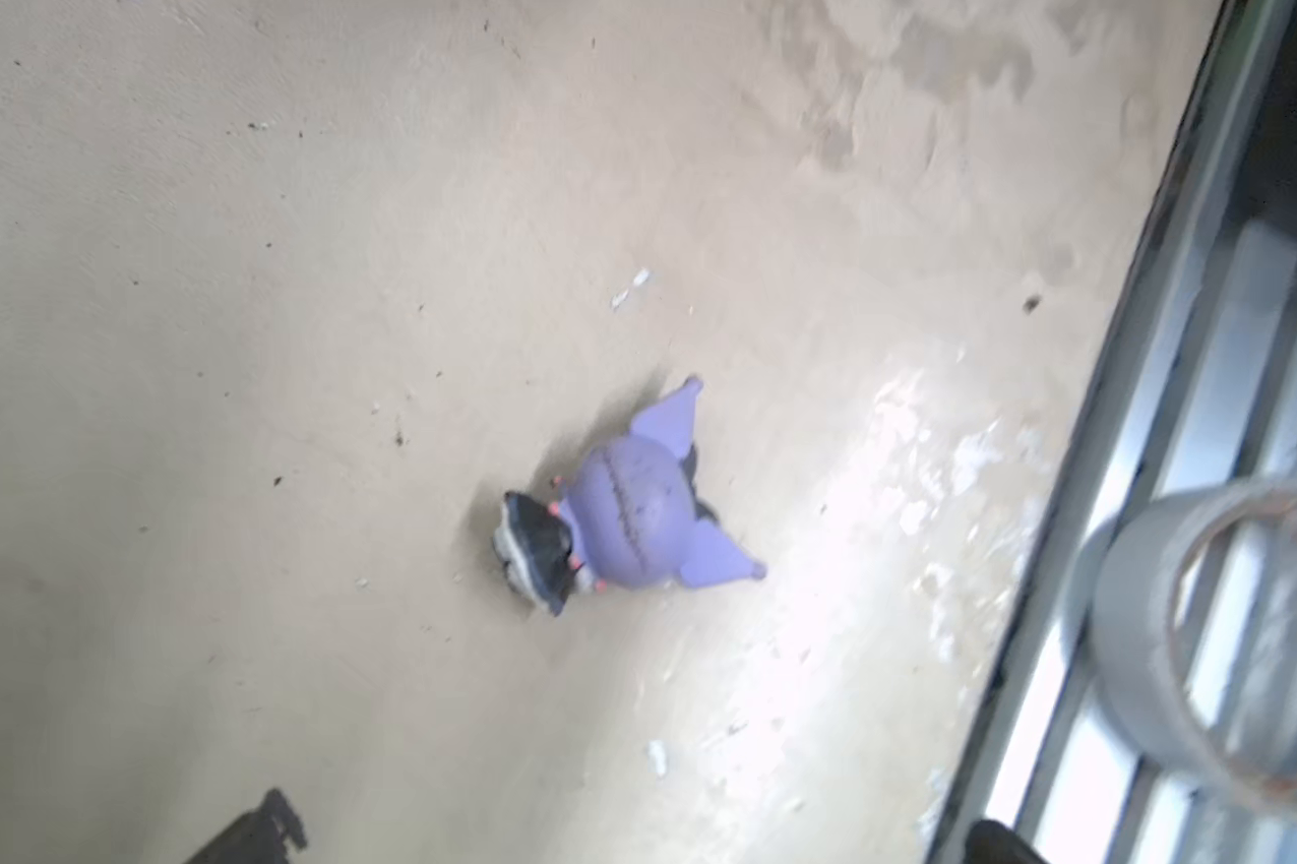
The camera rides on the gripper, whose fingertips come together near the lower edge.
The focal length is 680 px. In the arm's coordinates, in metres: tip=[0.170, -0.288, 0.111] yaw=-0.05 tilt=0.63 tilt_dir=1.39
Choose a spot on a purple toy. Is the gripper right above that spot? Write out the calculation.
Purple toy: at (633, 532)
Where the gripper would land: (584, 722)
Offset right in the image ≈ 0.011 m
Offset up in the image ≈ 0.048 m
Image right, in the arm's axes = (cos(yaw), sin(yaw)) = (cos(-0.05), sin(-0.05)) = (0.999, -0.050)
Image up, in the arm's axes = (-sin(yaw), cos(yaw)) = (0.050, 0.999)
Move = offset right · image right + offset up · image up = 0.011 · (0.999, -0.050) + 0.048 · (0.050, 0.999) = (0.013, 0.047) m
New position = tip + move = (0.170, -0.288) + (0.013, 0.047) = (0.183, -0.241) m
Length of the move = √(0.013² + 0.047²) = 0.049 m
Lined up (within 0.02 m)? 0.049 ≥ 0.02, so no
